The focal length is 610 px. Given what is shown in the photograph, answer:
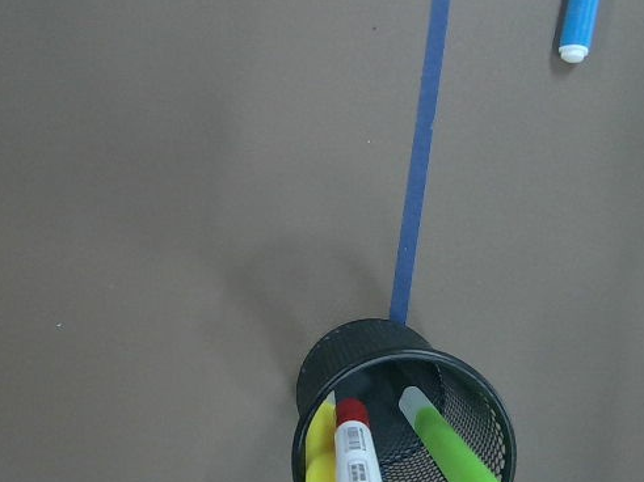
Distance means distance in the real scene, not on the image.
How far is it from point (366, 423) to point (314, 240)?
119 mm

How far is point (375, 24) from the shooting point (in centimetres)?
32.9

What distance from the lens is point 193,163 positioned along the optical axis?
326 mm

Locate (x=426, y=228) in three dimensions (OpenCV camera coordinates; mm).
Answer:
(58, -7, 335)

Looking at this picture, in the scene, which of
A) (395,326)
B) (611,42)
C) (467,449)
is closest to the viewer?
(467,449)

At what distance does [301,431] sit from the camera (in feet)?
0.785

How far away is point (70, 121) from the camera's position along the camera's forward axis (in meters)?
0.321

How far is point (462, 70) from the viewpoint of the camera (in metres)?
0.333

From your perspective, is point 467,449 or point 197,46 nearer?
point 467,449

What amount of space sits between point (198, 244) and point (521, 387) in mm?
197

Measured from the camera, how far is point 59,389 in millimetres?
326

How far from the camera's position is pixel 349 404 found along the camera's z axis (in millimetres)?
260

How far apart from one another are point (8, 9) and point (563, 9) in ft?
0.970

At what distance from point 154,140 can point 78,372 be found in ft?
0.429

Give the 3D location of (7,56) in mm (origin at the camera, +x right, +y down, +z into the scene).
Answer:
(-163, -96, 318)

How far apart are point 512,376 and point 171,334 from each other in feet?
0.626

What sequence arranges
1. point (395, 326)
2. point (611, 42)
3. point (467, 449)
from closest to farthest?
point (467, 449)
point (395, 326)
point (611, 42)

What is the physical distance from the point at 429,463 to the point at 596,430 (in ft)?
0.350

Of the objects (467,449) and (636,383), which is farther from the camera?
(636,383)

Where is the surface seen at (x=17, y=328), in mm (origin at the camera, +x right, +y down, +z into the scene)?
(-161, 46, 324)

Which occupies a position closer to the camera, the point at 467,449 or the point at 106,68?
the point at 467,449

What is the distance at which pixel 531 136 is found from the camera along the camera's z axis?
1.105 ft

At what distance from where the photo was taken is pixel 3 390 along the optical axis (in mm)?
324
